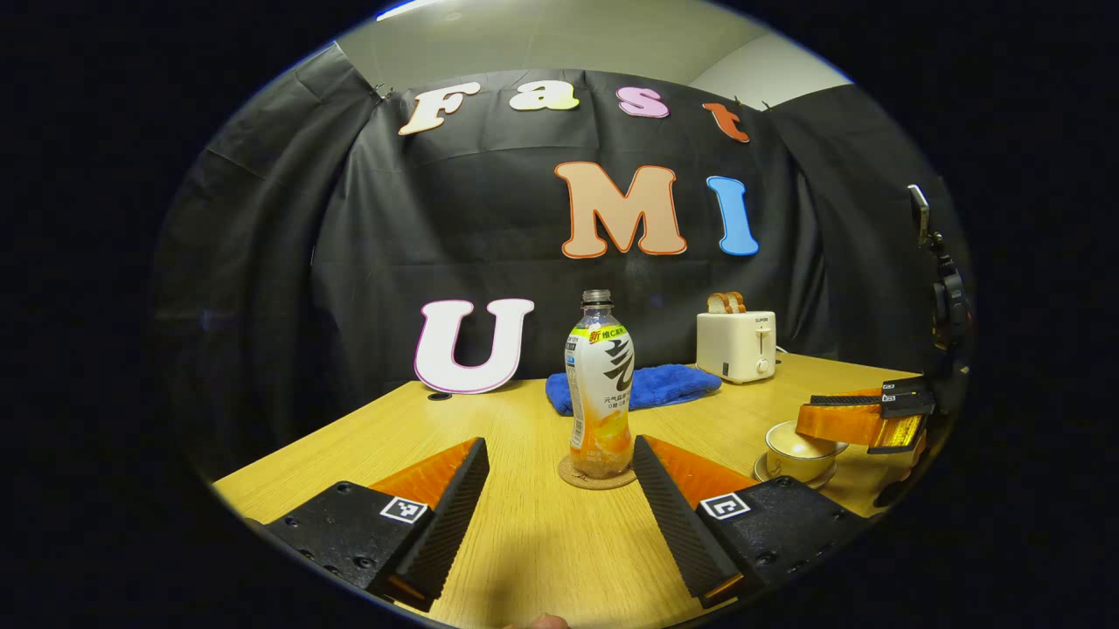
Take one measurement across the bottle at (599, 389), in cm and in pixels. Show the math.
Actual size ≈ 5.4 cm
Edges: (569, 389), (630, 389)
Size in the image = 630 - 569 = 61 px
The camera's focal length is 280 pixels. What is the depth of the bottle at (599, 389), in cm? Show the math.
Depth = focal length * actual size / size in the image = 280 * 5.4 / 61 = 24.8 cm
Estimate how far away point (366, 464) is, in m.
0.237
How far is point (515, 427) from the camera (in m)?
0.402
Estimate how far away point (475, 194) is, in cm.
70.8
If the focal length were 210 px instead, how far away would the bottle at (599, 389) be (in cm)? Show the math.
Depth = focal length * actual size / size in the image = 210 * 5.4 / 61 = 18.6 cm
